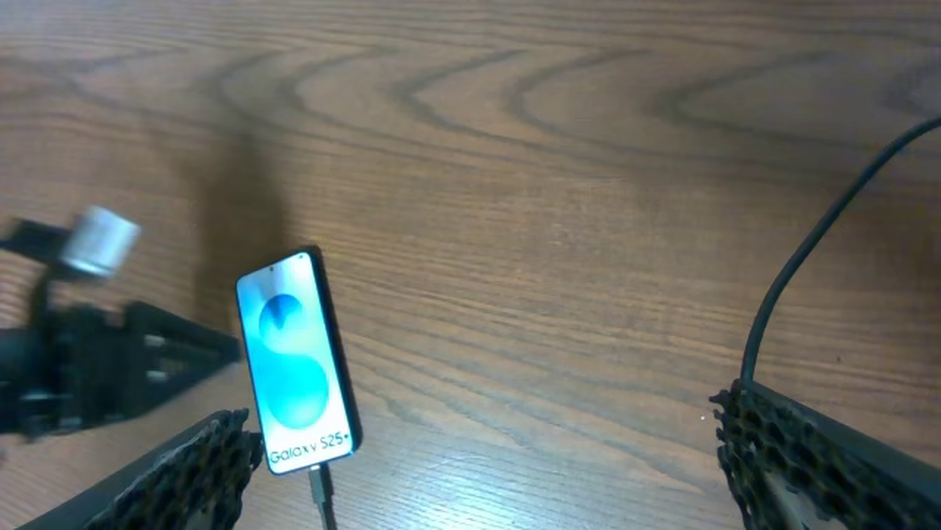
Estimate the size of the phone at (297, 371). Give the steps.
True span ~ 15.4 cm
Edges: (272, 263), (318, 463)
Apparent span = sqrt((318 - 272)**2 + (463 - 263)**2) = 205 px
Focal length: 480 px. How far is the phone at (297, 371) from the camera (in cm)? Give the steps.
Distance from the camera = focal length * true span / apparent span = 480 * 15.4 / 205 = 36.1 cm
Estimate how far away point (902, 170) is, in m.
0.283
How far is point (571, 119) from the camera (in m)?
0.343
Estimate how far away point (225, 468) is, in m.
0.088
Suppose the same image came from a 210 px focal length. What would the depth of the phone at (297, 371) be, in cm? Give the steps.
Distance from the camera = focal length * true span / apparent span = 210 * 15.4 / 205 = 15.8 cm
